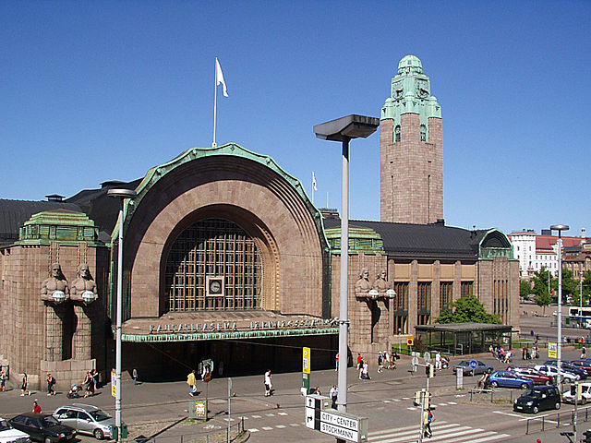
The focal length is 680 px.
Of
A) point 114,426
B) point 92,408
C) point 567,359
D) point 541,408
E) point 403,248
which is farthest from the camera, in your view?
point 403,248

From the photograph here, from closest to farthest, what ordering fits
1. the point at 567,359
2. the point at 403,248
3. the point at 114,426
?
the point at 114,426 < the point at 567,359 < the point at 403,248

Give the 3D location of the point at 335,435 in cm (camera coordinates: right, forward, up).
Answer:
(98, 1664, -520)

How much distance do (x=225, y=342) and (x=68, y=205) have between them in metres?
17.7

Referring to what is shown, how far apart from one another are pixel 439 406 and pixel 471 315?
31.6 m

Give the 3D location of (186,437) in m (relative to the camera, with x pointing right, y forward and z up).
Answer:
(-4.60, 28.97, -9.18)

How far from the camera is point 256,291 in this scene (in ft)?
168

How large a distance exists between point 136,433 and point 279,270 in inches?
876

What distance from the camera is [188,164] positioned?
45.8 metres

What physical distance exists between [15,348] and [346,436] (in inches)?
1259

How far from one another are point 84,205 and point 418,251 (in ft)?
116

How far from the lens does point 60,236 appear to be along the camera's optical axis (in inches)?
1634

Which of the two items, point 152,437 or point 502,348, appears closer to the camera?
point 152,437

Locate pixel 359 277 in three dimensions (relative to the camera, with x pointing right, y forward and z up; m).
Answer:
(4.97, 52.88, -4.32)

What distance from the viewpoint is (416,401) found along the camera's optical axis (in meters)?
29.9

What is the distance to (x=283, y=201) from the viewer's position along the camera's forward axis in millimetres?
50781

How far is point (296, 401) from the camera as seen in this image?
3922 centimetres

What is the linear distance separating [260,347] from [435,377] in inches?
501

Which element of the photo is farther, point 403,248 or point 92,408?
point 403,248

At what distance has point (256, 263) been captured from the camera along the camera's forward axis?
51.3 m

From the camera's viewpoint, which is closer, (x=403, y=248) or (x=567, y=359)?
(x=567, y=359)

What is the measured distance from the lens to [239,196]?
4866 centimetres

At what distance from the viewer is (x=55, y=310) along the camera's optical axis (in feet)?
133
